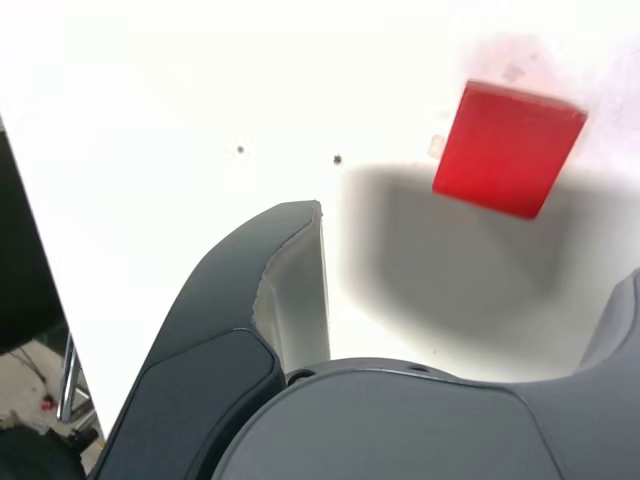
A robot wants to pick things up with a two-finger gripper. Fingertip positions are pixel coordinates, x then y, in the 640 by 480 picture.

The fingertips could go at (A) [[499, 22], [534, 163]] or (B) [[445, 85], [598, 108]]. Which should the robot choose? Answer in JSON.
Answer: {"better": "B", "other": "finger_hits_object"}

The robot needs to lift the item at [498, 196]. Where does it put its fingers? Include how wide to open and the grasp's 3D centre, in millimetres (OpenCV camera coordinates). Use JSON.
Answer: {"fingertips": [[424, 127], [581, 169]], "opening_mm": 65, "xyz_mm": [77, -40, 164]}

